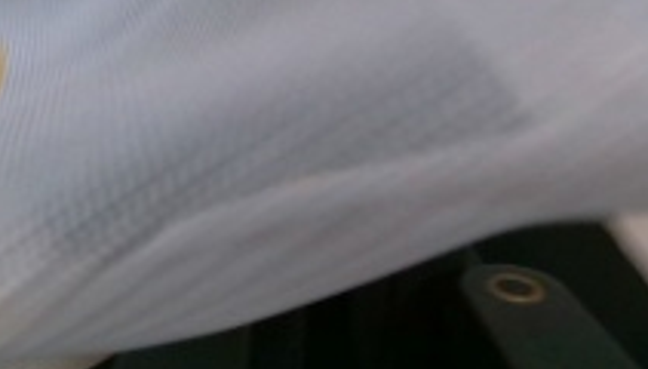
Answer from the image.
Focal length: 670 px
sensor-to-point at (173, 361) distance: 0.070m.
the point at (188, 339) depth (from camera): 0.075m.
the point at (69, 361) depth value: 0.084m.
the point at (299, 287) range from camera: 0.085m.
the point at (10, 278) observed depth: 0.086m.
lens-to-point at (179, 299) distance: 0.083m.
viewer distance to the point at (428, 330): 0.088m.
